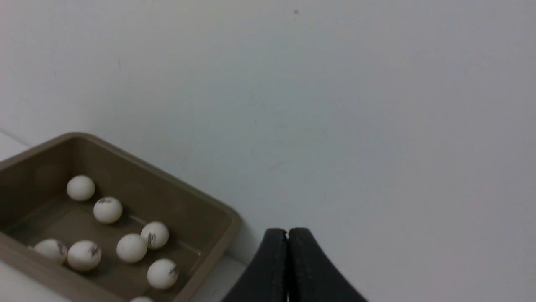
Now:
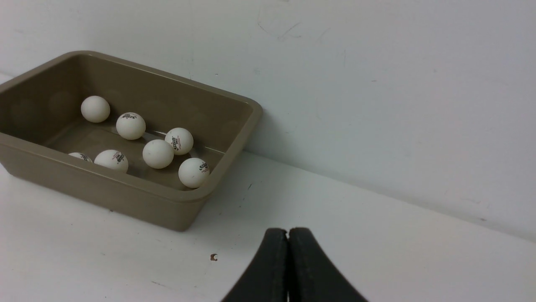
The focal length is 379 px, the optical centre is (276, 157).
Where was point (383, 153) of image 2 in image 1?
hidden
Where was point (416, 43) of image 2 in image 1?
[388, 199]
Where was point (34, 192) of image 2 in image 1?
[3, 275]
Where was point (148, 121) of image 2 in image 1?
[126, 207]
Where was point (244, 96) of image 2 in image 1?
[226, 203]
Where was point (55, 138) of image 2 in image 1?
[34, 212]
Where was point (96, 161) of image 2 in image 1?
[70, 251]
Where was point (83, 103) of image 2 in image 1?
[70, 181]
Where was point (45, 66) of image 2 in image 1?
[41, 145]
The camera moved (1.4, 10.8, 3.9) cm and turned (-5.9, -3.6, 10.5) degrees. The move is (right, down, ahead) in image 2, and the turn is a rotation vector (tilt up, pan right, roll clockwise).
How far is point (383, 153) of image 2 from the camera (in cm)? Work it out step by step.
Match in image 1: hidden, so can't triangulate
Estimated depth ≈ 54.6 cm
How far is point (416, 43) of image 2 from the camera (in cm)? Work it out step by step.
Match in image 1: (388, 199)
Lens distortion: small
Without the rotation = (388, 199) rotated by (5.9, 3.6, -10.5) degrees = (416, 137)
Disparity in y = 137 − 43 = 94 px
Pixels from centre = 137 − 157 = -20 px
Depth = (focal length × move down − pixels from centre × move ahead) ÷ disparity = (379 × 10.8 − (-20) × 3.9) ÷ 94 = (4093.2 − (-78)) ÷ 94 = 4171.2 ÷ 94 = 44.4 cm
